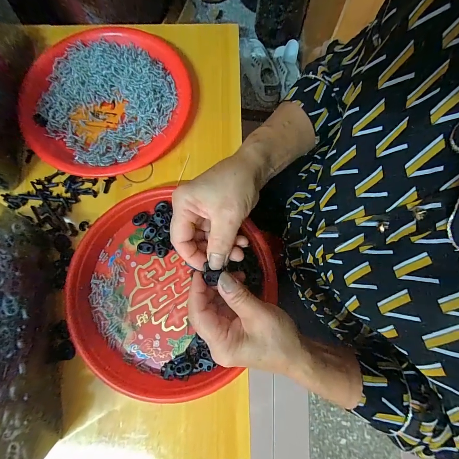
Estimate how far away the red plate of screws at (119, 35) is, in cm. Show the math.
Edge pixels: (18, 98), (193, 98)
True size: about 24.2 cm
Size in the image = 193 - 18 = 175 px
Focal length: about 270 px
Distance from the camera = focal length * true size / size in the image = 270 * 24.2 / 175 = 37.3 cm
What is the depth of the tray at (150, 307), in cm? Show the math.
Edge pixels: (170, 185), (170, 402)
True size: about 26.0 cm
Size in the image = 402 - 185 = 217 px
Distance from the camera = focal length * true size / size in the image = 270 * 26.0 / 217 = 32.4 cm
